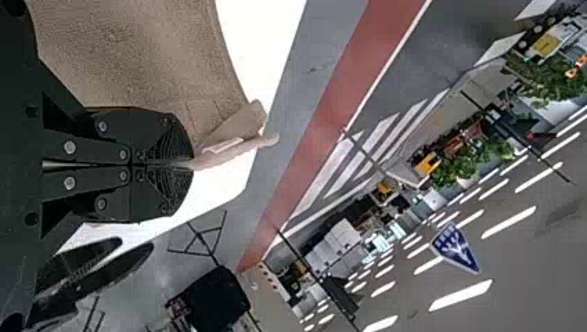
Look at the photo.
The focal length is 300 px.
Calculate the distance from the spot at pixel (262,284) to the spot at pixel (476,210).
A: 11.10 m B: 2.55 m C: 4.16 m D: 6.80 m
D
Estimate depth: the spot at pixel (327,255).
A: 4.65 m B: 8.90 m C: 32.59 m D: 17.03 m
B
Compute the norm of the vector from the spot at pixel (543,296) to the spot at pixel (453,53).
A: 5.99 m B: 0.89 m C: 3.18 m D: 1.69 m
C
